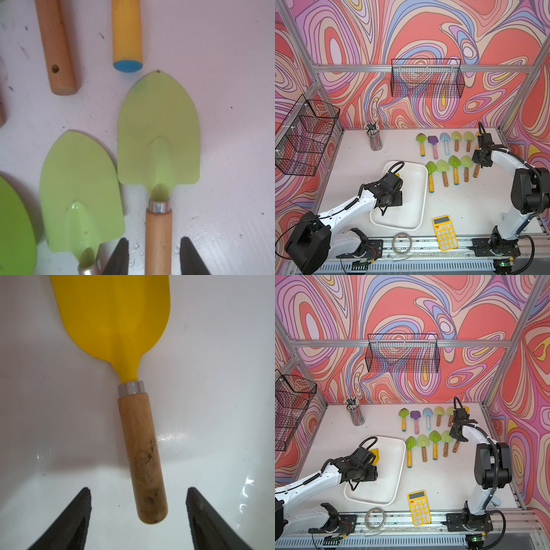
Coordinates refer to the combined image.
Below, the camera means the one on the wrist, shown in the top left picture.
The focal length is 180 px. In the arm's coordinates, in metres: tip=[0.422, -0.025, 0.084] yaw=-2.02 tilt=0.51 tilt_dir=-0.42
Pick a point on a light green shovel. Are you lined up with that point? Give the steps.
Light green shovel: at (157, 143)
Where the gripper would land: (155, 218)
Gap right in the image ~ 0.002 m
Gap up in the image ~ 0.056 m
Image right, in the arm's axes = (cos(yaw), sin(yaw)) = (cos(-2.02), sin(-2.02)) = (-0.434, -0.901)
Image up, in the arm's axes = (-sin(yaw), cos(yaw)) = (0.901, -0.434)
Move = gap right * image right + gap up * image up = 0.002 * (-0.434, -0.901) + 0.056 * (0.901, -0.434) = (0.050, -0.026) m
Target = tip + move = (0.422, -0.025) + (0.050, -0.026) = (0.472, -0.051) m
Distance to move = sqrt(0.050**2 + (-0.026)**2) = 0.056 m
Lined up (within 0.02 m)? 0.056 >= 0.02, so no
